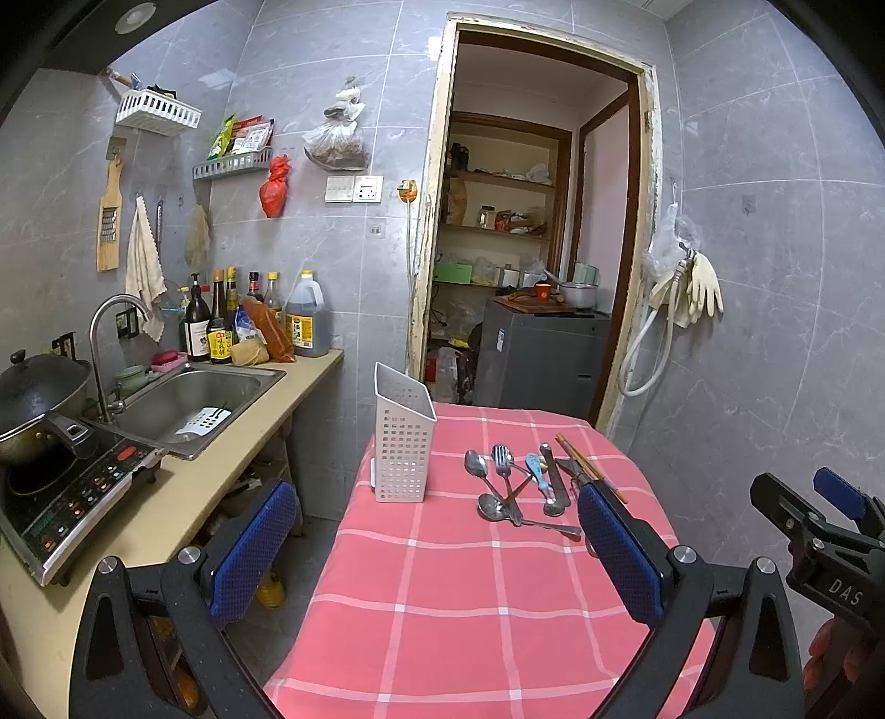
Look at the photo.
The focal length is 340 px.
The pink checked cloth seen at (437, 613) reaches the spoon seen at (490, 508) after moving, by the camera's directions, 7.4 centimeters right, 5.4 centimeters up and 16.7 centimeters forward.
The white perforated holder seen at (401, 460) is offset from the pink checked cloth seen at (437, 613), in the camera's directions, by 4.7 centimeters left, 12.8 centimeters up and 15.0 centimeters forward.
